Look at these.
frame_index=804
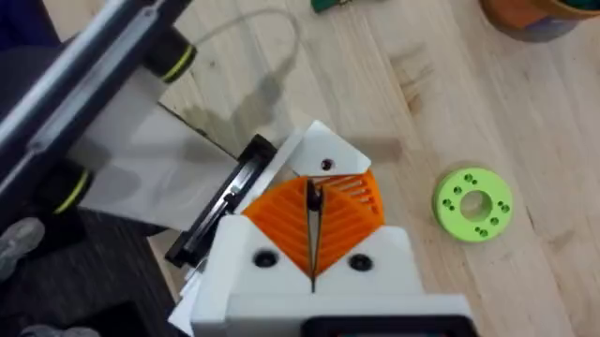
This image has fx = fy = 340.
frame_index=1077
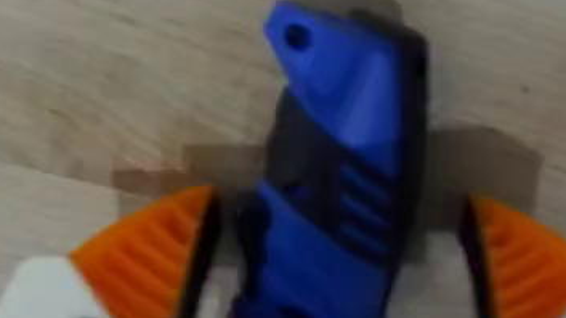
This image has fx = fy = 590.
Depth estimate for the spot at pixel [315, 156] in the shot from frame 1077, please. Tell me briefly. 18.0 centimeters.
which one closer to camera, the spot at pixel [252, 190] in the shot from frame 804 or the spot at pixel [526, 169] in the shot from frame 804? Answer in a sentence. The spot at pixel [252, 190] in the shot from frame 804 is the nearer one.
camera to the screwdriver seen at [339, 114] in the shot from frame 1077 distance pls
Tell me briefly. 17.7 centimeters from the camera.
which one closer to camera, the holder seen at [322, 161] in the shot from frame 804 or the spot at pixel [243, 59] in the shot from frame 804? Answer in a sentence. The nearer one is the holder seen at [322, 161] in the shot from frame 804.
